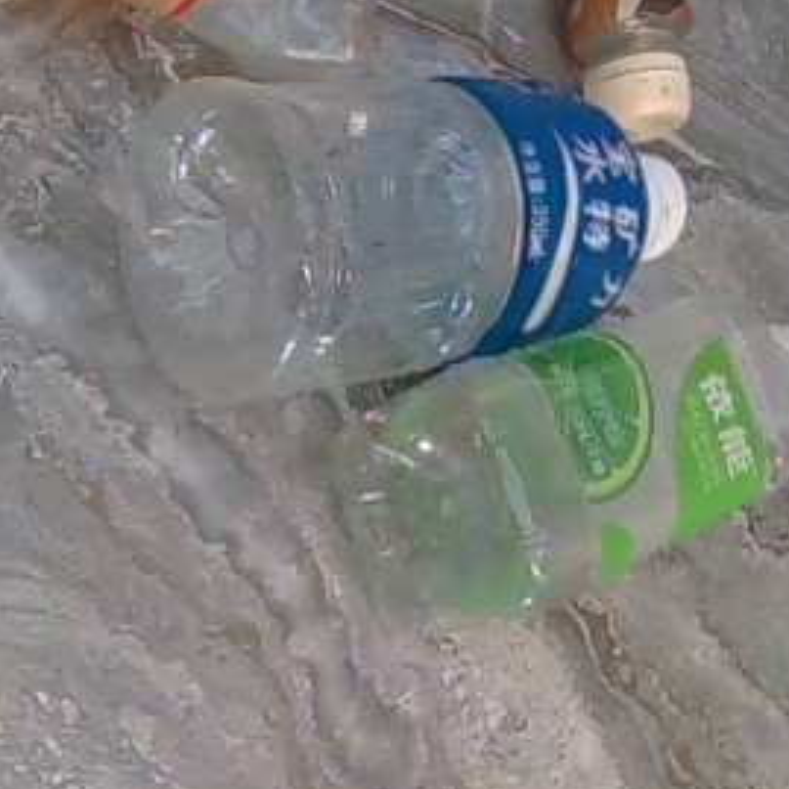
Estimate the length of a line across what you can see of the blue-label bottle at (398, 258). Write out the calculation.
Physical span ≈ 6.5 cm
Endpoints: (397, 78), (400, 377)
Span in the image = sqrt((400 - 397)^2 + (377 - 78)^2) = 299 px
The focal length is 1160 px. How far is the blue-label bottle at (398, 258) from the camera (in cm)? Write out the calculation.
Distance from the camera = focal length * physical span / span in the image = 1160 * 6.5 / 299 = 25.2 cm
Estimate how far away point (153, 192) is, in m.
0.227
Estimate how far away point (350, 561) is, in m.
0.283
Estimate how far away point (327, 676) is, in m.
0.273
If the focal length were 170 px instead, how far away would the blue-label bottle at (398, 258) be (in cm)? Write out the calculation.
Distance from the camera = focal length * physical span / span in the image = 170 * 6.5 / 299 = 3.7 cm
